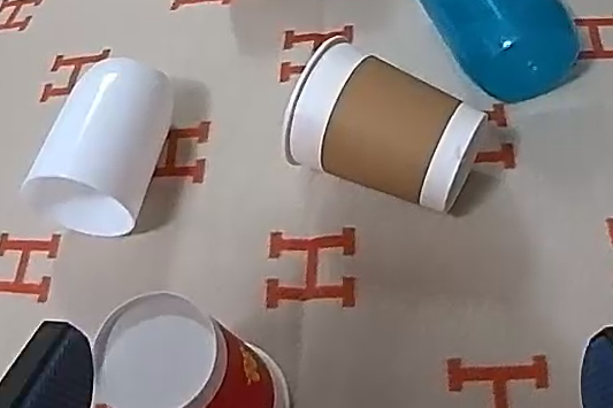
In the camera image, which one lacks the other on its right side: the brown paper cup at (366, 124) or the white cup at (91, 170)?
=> The brown paper cup.
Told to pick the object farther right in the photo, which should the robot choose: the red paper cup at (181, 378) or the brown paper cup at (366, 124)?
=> The brown paper cup.
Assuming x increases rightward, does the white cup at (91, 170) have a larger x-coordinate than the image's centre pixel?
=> No.
